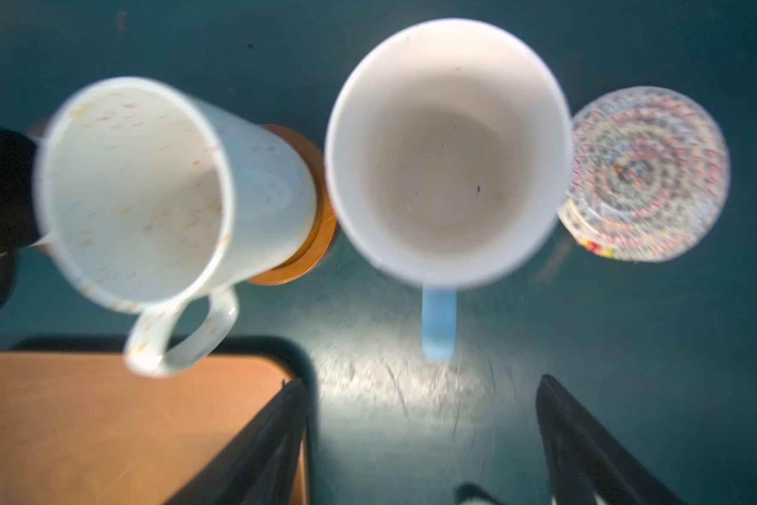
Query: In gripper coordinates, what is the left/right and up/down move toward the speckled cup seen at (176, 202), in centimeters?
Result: left by 13.8; up by 2.5
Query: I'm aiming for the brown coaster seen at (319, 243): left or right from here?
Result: left
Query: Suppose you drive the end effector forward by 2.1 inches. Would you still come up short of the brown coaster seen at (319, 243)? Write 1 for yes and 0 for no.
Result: 1
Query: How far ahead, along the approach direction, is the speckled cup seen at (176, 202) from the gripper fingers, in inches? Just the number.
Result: 3.9
